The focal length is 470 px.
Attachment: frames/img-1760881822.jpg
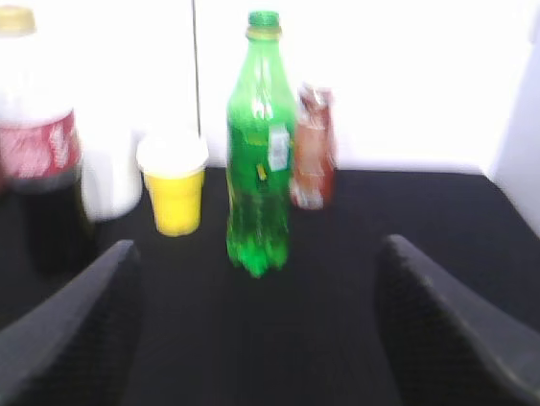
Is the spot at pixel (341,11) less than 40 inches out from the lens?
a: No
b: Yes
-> b
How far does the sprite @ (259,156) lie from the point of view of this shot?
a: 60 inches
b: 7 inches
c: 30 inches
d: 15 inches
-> d
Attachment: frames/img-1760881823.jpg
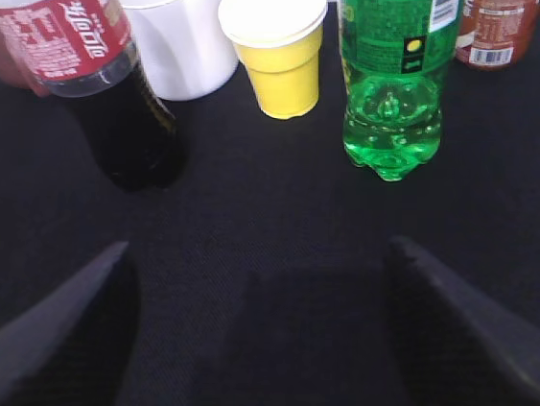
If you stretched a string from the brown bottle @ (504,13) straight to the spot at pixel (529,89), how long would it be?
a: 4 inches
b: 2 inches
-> b
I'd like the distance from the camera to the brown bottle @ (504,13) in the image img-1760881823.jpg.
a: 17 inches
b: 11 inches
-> b
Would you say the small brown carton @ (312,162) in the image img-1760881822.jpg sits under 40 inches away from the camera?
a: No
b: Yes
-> b
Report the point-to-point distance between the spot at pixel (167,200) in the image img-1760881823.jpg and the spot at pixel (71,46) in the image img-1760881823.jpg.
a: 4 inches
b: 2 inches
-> a
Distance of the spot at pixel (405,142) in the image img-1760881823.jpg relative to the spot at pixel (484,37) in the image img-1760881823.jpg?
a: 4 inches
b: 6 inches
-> a
